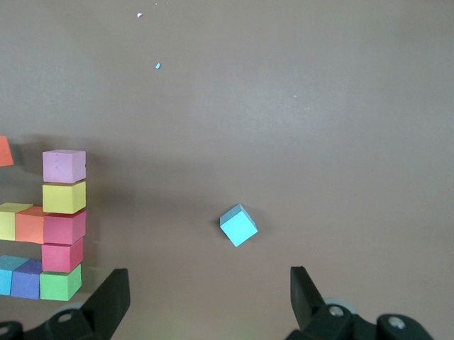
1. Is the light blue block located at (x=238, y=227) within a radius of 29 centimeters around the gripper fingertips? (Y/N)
N.
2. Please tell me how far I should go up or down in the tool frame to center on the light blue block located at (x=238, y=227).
Down 10.8 centimeters.
